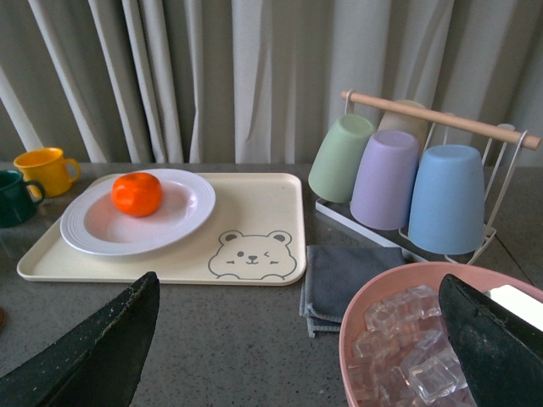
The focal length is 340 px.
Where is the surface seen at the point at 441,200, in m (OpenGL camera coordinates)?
(0.176, 0.007, -0.349)

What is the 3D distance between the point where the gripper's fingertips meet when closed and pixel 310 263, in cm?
32.7

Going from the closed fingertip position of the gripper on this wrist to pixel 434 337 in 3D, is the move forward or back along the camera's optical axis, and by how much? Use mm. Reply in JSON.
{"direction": "forward", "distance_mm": 180}

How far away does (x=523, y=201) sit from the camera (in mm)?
563

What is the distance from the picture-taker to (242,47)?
54.4 cm

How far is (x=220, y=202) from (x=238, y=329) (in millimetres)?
257

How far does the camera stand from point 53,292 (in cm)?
41.1

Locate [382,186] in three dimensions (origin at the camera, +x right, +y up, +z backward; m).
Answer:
(0.126, 0.024, -0.385)

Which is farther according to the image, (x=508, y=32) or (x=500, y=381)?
(x=508, y=32)

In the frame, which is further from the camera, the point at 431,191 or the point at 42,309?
the point at 42,309

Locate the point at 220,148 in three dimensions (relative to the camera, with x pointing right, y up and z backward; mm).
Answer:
(-106, 121, -694)

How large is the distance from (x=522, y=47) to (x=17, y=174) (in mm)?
856

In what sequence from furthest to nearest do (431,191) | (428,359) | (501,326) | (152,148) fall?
1. (152,148)
2. (431,191)
3. (428,359)
4. (501,326)

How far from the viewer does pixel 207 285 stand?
16.37 inches

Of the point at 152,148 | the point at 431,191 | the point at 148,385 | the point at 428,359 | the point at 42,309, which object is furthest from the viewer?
the point at 152,148

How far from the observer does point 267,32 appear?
1.728ft

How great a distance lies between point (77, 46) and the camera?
1.949ft

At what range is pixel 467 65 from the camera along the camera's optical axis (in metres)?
0.56

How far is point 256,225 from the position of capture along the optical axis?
1.684 ft

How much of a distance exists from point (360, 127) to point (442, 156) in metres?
0.11

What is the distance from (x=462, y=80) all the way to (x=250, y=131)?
38.0 centimetres

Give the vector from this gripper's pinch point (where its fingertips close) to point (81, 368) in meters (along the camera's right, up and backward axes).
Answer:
(-0.045, -0.009, 0.035)

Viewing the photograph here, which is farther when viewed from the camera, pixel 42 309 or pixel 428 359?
pixel 42 309

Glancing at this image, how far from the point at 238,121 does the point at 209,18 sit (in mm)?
175

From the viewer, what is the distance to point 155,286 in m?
0.10

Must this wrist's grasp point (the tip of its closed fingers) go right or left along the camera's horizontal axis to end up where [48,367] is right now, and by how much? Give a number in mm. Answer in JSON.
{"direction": "left", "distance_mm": 50}

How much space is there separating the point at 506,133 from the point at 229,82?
1.457 ft
